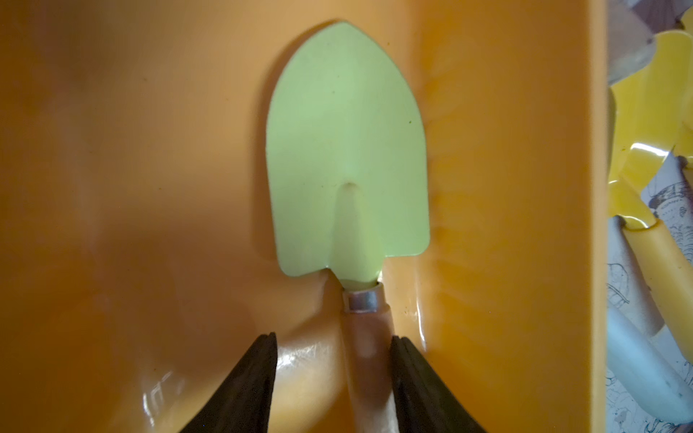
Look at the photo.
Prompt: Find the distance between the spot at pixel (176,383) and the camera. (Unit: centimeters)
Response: Around 9.6 cm.

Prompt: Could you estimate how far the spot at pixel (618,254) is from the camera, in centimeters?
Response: About 16.3 cm from the camera.

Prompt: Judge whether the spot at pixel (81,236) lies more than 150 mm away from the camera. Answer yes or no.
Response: no

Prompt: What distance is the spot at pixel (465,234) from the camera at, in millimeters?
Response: About 99 mm from the camera.

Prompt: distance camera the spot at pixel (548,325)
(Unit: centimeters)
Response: Roughly 7.6 cm.

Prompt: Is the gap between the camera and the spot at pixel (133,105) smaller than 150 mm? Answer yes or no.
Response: yes

